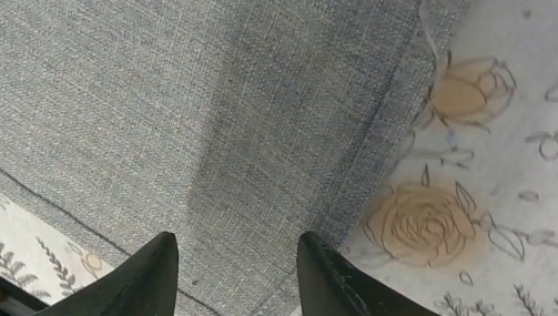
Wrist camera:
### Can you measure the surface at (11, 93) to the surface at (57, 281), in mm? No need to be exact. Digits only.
81

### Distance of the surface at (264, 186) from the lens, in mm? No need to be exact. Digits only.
150

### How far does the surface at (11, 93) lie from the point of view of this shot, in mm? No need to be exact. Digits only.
167

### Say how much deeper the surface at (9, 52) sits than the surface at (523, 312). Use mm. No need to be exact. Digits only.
21

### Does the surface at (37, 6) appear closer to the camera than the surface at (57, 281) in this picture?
Yes.

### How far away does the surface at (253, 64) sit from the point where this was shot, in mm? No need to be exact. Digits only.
138

